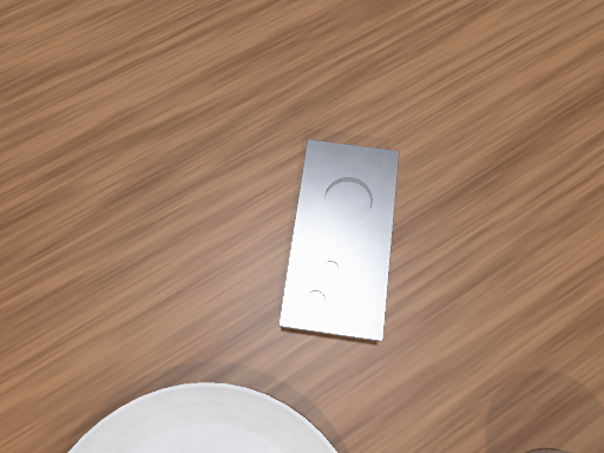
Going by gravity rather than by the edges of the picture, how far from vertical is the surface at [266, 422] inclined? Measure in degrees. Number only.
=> 61
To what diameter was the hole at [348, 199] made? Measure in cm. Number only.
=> 4
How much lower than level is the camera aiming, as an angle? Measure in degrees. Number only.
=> 74
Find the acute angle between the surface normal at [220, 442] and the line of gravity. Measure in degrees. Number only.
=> 0
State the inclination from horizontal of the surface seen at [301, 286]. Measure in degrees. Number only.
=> 0
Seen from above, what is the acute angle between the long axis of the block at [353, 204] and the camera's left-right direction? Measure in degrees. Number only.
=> 82
